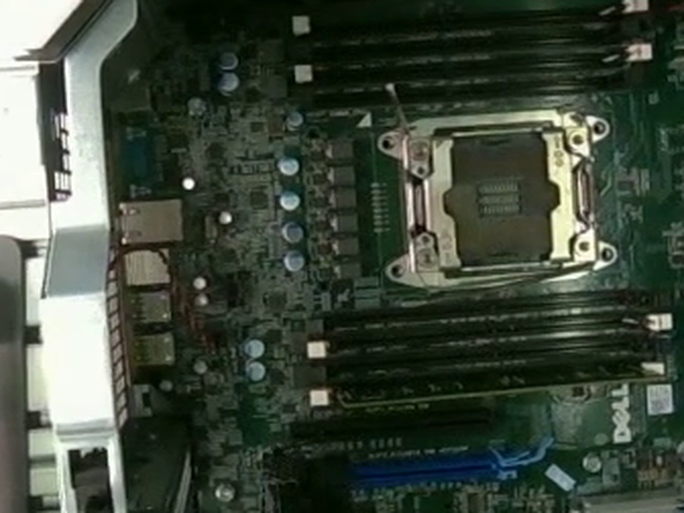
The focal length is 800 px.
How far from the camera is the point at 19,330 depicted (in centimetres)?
35.2

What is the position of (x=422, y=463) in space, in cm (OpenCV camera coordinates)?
(3.5, 9.1, 35.8)

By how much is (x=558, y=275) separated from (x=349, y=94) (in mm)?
121

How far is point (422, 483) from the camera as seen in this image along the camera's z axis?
0.361 m

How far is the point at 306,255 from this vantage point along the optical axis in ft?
1.147

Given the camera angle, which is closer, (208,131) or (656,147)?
(208,131)

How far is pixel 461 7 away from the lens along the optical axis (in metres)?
0.352

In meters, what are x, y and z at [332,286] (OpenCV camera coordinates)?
(-0.005, 0.013, 0.352)

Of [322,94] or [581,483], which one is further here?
[581,483]

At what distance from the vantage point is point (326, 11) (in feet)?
1.107

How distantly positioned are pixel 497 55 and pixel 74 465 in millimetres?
250

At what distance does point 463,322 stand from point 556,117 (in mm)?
99

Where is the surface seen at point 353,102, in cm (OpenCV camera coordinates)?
(0.4, -6.6, 34.8)

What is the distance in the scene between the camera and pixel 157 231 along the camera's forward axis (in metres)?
0.314

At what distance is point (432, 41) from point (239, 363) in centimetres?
16.3

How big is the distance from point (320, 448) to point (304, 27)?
0.180 m

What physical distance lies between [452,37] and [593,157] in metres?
0.081

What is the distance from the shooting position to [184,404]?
1.135ft

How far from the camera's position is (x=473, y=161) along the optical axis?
35.5 cm

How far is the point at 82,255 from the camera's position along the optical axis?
8.01 inches
